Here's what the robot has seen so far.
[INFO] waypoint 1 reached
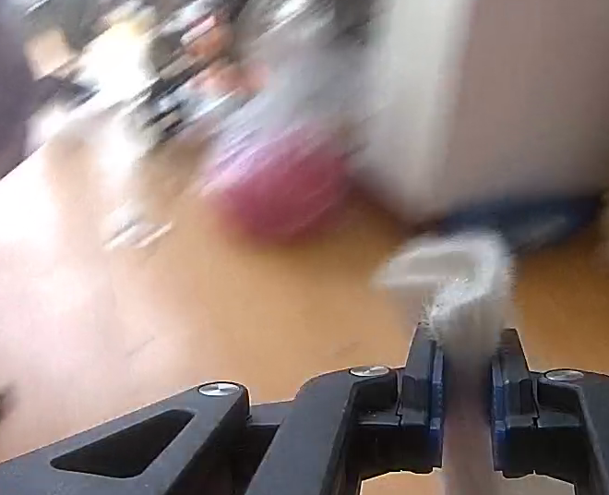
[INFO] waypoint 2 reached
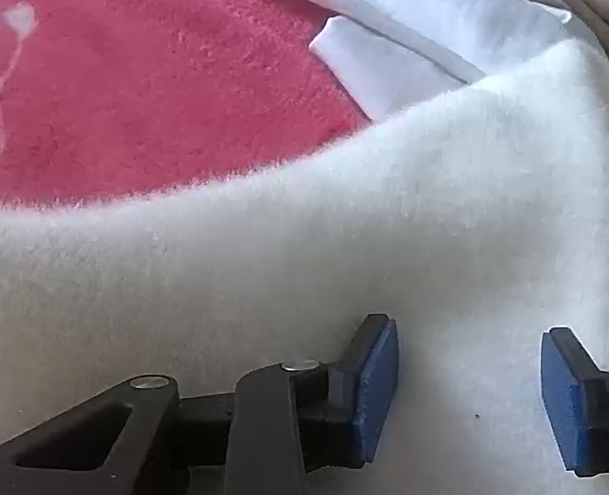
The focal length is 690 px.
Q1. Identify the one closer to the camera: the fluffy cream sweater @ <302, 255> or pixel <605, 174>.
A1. The nearer one is the fluffy cream sweater @ <302, 255>.

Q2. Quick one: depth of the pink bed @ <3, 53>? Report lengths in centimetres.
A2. Its depth is about 18.9 cm.

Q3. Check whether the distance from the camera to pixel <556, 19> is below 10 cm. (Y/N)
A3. N

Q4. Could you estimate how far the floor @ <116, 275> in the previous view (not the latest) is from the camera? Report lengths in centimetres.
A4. 119.2 cm, roughly.

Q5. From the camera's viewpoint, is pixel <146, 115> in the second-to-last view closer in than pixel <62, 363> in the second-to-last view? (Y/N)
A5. N

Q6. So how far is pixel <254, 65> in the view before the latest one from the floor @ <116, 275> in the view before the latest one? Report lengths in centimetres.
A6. It comes to 53.1 cm.

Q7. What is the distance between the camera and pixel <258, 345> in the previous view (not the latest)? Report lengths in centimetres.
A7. Depth: 107.1 cm.

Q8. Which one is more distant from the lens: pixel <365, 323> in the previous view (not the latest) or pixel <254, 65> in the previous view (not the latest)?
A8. Pixel <254, 65> in the previous view (not the latest) sits farther back.

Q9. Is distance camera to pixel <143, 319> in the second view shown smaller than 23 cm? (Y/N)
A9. Y

